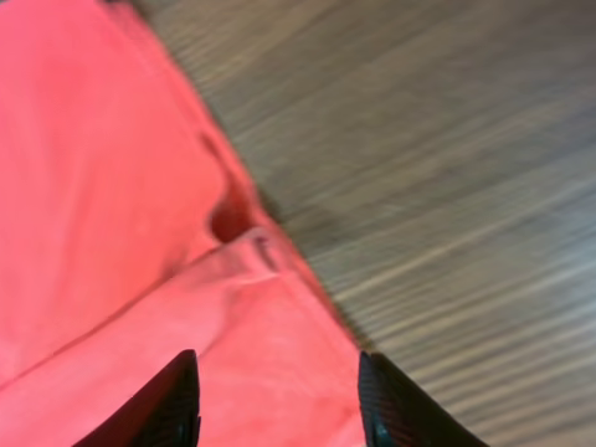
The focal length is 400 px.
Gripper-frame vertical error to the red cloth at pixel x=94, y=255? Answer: down 4.1 cm
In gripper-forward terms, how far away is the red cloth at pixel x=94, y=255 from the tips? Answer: 12.8 cm
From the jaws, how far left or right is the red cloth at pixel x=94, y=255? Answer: left 11.1 cm
